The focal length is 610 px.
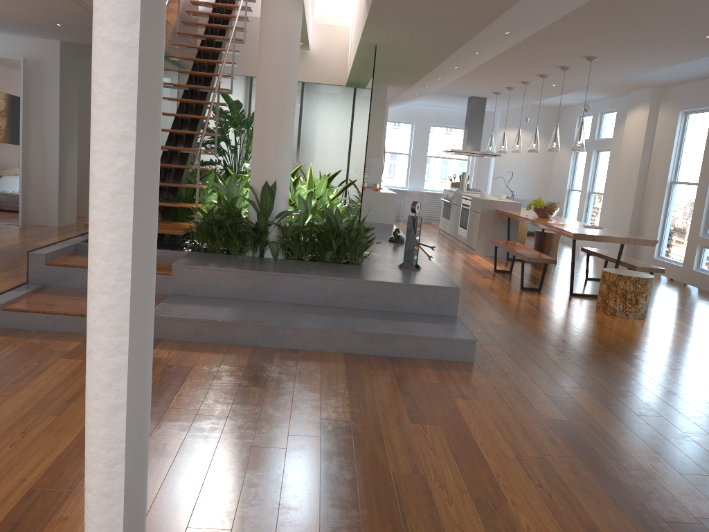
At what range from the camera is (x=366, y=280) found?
14.7ft

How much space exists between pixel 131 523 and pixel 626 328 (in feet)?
16.5

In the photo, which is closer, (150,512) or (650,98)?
(150,512)

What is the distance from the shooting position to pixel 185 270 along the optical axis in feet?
14.4

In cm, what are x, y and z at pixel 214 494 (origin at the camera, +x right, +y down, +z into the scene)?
(-50, 82, 220)

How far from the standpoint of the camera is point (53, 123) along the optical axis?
7.84 m

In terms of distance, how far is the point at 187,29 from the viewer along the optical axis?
8.10m

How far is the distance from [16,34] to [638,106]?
29.1 ft

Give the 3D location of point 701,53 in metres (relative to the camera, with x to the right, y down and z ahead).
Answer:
(3.32, -2.03, 5.88)

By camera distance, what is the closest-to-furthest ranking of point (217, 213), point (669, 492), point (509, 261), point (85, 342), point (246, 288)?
point (669, 492) → point (85, 342) → point (246, 288) → point (217, 213) → point (509, 261)

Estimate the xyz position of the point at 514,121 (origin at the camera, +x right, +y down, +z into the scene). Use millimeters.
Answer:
(3407, -3082, 13109)

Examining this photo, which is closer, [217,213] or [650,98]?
[217,213]

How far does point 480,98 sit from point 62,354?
9.11 meters

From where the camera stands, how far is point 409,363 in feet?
12.6

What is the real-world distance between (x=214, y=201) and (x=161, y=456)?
3.24m

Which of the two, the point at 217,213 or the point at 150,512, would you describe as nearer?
the point at 150,512

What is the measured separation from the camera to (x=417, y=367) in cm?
378

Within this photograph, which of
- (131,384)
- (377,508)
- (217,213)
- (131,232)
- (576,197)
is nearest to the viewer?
(131,232)

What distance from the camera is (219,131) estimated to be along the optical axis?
8412mm

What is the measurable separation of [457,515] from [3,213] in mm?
7637

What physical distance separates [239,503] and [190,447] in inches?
18.2

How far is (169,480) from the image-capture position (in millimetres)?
2257

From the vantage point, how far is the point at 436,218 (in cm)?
1383
